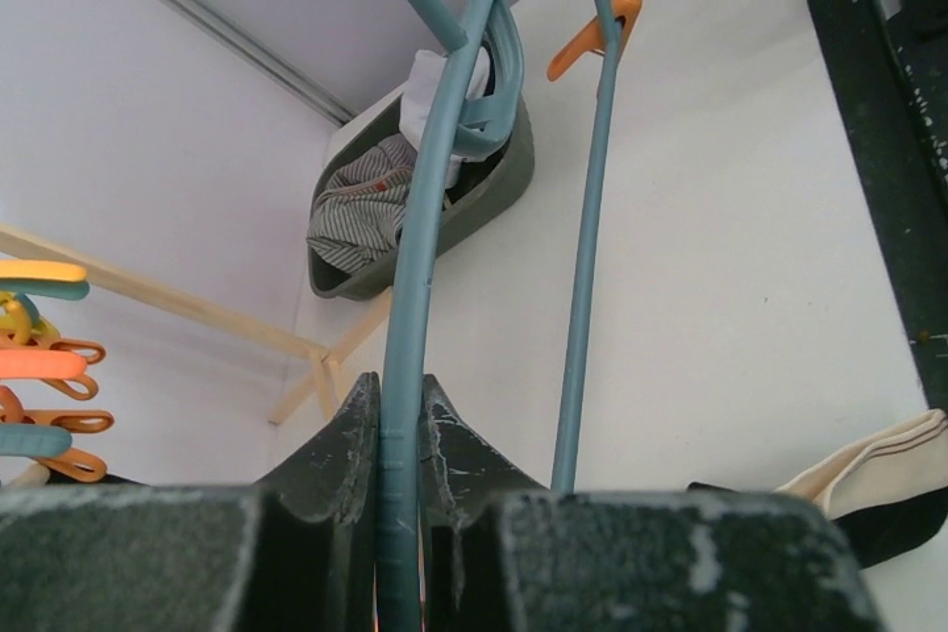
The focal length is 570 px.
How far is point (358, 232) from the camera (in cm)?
67.4
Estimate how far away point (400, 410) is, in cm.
11.1
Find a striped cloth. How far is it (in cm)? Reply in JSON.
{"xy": [362, 200], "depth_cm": 67.6}
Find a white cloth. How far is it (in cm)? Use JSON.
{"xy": [420, 86], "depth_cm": 64.7}
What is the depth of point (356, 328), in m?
0.728
